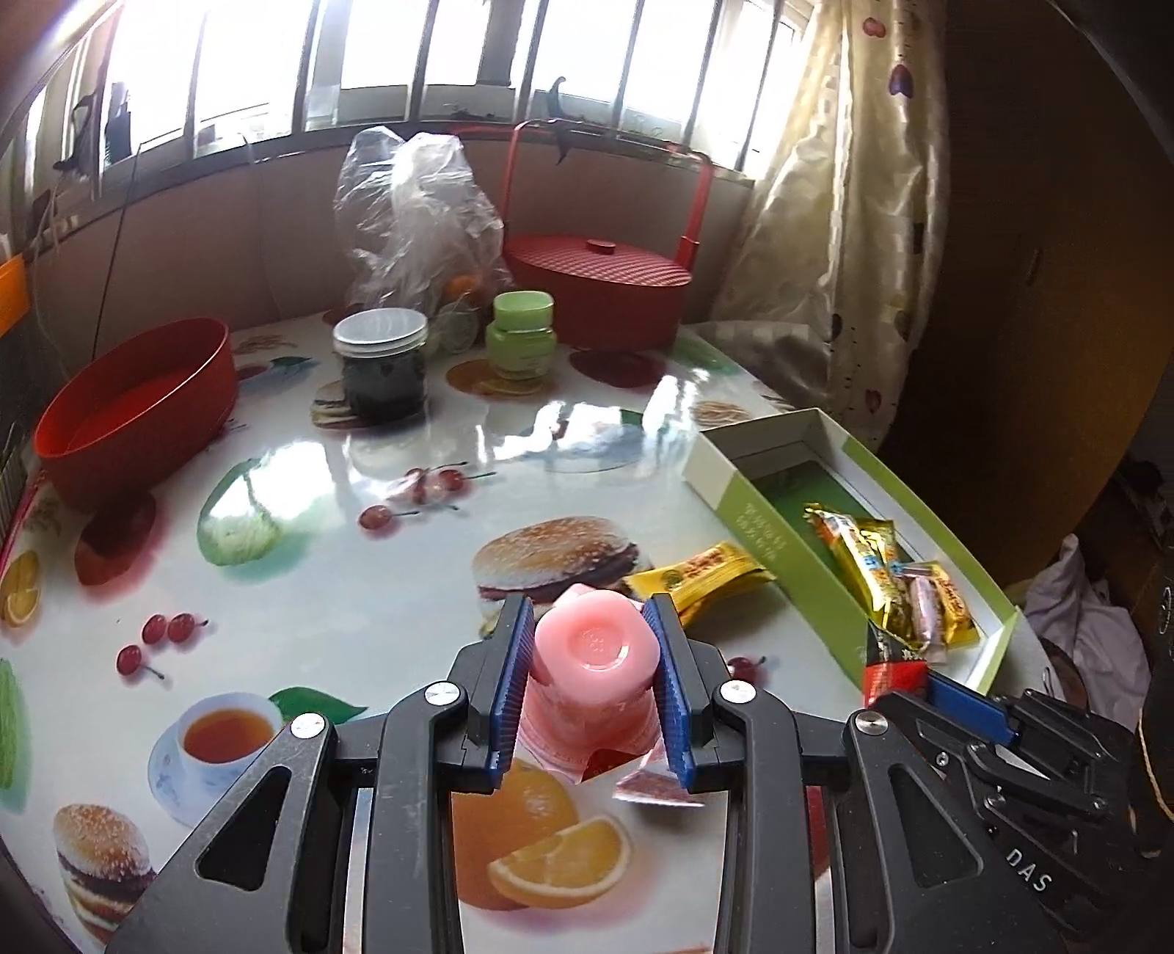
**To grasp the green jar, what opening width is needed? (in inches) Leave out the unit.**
2.2

